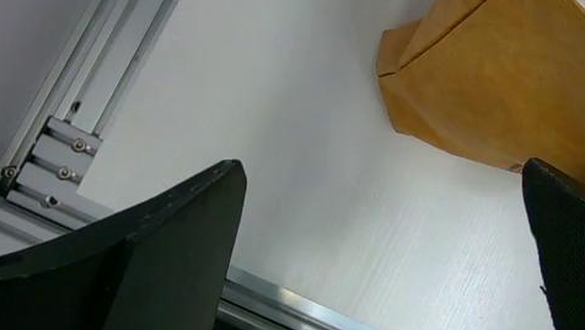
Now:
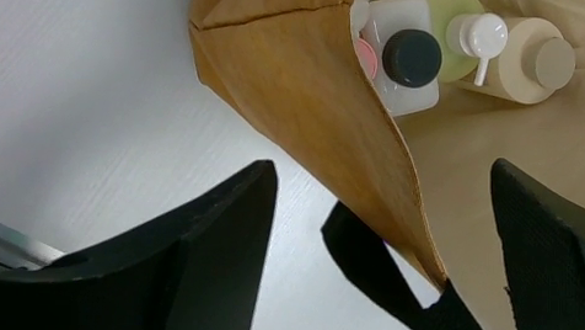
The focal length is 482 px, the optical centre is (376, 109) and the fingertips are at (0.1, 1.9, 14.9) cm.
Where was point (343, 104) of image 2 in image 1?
[552, 56]
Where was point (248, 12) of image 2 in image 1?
[448, 24]
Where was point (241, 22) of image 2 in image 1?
[441, 37]
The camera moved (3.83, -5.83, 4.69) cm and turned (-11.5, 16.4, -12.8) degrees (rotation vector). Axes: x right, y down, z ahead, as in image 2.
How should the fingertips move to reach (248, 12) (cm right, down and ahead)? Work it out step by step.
In image 1: (448, 24)
Lens distortion: small
Without the rotation = (448, 24) rotated by (11.5, -16.4, 12.8) degrees = (339, -76)
Parallax in x = 339 - 248 = 91 px
Pixels from centre = 339 - 376 = -37 px
Depth = (focal length * move right - pixels from centre * move ahead) / parallax = (482 * 3.83 - (-37) * 4.69) / 91 = (1846.06 - (-173.53)) / 91 = 2019.59 / 91 = 22.2 cm
Right of the camera = (x - centre x) * depth / focal length = (248 - 376) * 22.2 / 482 = -5.9 cm
Down from the camera = (y - centre y) * depth / focal length = (12 - 109) * 22.2 / 482 = -4.5 cm
Offset = (right, down, depth) - fingertips = (-5.9, -4.5, 22.2) - (0.1, 1.9, 14.9) = (-6.0, -6.4, 7.3) cm
Between the fingers? no
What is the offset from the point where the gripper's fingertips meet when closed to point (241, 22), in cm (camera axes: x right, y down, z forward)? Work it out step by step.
In image 1: (441, 37)
Lens distortion: small
Without the rotation = (441, 37) rotated by (11.5, -16.4, 12.8) degrees = (329, -64)
Parallax in x = 329 - 241 = 88 px
Pixels from centre = 329 - 376 = -47 px
Depth = (focal length * move right - pixels from centre * move ahead) / parallax = (482 * 3.83 - (-47) * 4.69) / 88 = (1846.06 - (-220.43)) / 88 = 2066.49 / 88 = 23.5 cm
Right of the camera = (x - centre x) * depth / focal length = (241 - 376) * 23.5 / 482 = -6.6 cm
Down from the camera = (y - centre y) * depth / focal length = (22 - 109) * 23.5 / 482 = -4.2 cm
Offset = (right, down, depth) - fingertips = (-6.6, -4.2, 23.5) - (0.1, 1.9, 14.9) = (-6.7, -6.1, 8.6) cm
Between the fingers? no
